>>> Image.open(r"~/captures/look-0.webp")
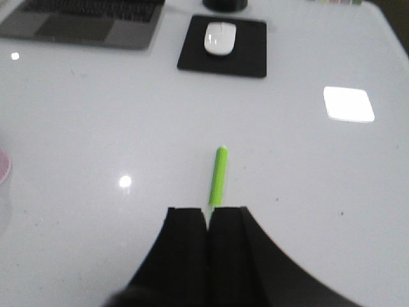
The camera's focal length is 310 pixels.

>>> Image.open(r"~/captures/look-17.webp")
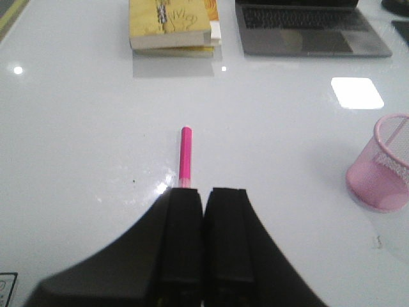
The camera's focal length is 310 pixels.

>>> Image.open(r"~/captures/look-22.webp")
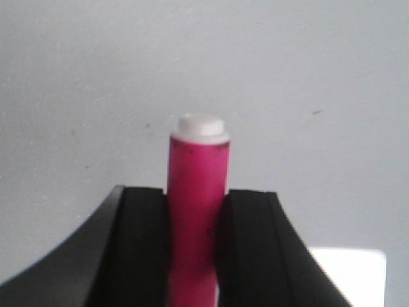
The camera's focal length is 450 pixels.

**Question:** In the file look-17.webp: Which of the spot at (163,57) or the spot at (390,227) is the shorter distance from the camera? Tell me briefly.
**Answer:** Going with the spot at (390,227).

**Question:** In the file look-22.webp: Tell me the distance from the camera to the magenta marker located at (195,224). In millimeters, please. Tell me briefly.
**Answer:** 110 millimetres or so.

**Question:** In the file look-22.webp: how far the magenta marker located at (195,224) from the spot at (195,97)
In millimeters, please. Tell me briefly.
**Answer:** About 84 millimetres.

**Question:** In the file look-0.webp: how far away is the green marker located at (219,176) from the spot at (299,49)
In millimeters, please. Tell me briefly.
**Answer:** That's roughly 353 millimetres.

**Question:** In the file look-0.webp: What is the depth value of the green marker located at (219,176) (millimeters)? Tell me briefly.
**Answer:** Around 417 millimetres.

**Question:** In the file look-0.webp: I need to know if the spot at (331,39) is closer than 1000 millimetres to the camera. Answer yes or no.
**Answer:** Yes

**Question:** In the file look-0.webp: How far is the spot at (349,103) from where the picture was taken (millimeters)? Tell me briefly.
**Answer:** Depth: 527 millimetres.

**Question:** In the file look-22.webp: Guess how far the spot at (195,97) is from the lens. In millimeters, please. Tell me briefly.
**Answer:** The depth is 185 millimetres.

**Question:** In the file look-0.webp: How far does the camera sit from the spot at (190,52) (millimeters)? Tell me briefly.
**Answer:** That's 596 millimetres.

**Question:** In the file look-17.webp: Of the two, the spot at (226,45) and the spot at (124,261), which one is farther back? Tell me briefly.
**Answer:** Looks like the spot at (226,45).

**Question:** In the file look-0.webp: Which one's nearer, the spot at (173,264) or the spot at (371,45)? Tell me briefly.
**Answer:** The spot at (173,264) is closer to the camera.

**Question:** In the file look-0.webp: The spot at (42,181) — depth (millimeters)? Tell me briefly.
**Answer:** Depth: 409 millimetres.

